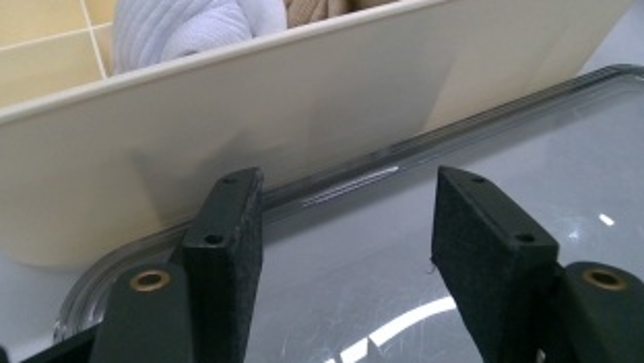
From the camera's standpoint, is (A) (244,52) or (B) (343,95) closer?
(A) (244,52)

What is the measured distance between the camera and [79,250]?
147 mm

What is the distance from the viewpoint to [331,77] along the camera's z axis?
5.41 inches

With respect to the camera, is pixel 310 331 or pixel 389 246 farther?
pixel 389 246

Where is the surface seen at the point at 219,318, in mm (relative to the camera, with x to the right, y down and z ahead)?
(-17, 23, 73)

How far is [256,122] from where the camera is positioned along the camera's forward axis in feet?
0.45

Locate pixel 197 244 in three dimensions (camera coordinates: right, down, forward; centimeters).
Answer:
(-2.0, 1.0, 7.1)

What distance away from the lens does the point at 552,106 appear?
0.22 m

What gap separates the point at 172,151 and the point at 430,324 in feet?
0.33

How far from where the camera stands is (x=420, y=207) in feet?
0.59

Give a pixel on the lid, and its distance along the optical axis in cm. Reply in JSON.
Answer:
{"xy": [587, 199], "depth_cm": 18.9}

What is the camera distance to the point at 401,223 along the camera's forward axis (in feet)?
0.57

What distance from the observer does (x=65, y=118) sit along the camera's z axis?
103 millimetres

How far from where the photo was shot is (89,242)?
14.6cm

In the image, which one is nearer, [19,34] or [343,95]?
[343,95]

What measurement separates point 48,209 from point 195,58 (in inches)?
2.49

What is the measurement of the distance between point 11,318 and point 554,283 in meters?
0.16

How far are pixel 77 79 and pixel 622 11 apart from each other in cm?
22.7
